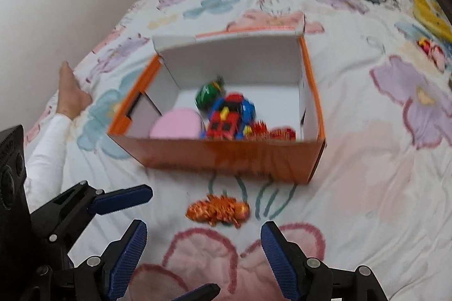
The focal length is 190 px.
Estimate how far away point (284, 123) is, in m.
0.236
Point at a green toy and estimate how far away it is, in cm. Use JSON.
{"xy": [208, 93], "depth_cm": 25.0}
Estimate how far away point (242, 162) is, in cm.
17.8
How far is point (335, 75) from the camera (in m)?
0.226
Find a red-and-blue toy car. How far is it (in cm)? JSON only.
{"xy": [228, 118], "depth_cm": 22.0}
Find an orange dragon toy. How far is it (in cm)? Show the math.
Pixel: (218, 210)
Edge pixels: (187, 208), (250, 212)
Apparent size = √((250 - 187)² + (212 - 208)²) = 63 px
True size ≈ 7.0 cm
Depth = focal length × true size / apparent size = 190 × 7.0 / 63 = 21.1 cm
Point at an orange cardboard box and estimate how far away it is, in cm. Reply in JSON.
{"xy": [232, 160], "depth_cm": 18.0}
